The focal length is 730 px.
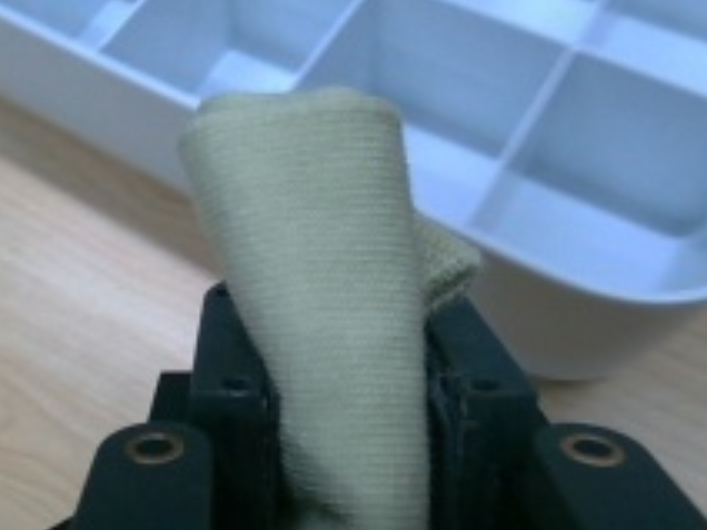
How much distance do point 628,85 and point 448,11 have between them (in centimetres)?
5.5

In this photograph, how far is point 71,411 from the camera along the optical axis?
0.225 m

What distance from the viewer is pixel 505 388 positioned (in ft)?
0.250

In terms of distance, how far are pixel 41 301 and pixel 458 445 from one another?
0.672ft

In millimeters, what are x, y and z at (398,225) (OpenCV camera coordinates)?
(5, -4, 79)

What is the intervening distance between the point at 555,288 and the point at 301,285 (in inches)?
3.79

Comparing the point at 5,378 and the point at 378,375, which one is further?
the point at 5,378

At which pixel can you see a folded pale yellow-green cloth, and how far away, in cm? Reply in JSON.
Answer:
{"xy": [318, 271], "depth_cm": 7.7}

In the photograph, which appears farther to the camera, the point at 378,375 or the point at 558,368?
the point at 558,368

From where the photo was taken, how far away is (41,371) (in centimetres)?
23.1

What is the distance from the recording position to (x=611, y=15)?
10.47 inches

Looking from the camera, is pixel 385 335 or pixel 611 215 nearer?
pixel 385 335

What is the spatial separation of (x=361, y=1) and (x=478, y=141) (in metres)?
0.067

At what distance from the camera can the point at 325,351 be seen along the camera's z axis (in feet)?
0.251

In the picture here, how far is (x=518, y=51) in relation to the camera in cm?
22.0

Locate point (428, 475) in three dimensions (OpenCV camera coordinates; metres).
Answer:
(0.008, 0.023, 0.079)

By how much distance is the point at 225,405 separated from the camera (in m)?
0.073

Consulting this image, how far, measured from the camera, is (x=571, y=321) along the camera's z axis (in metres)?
0.175
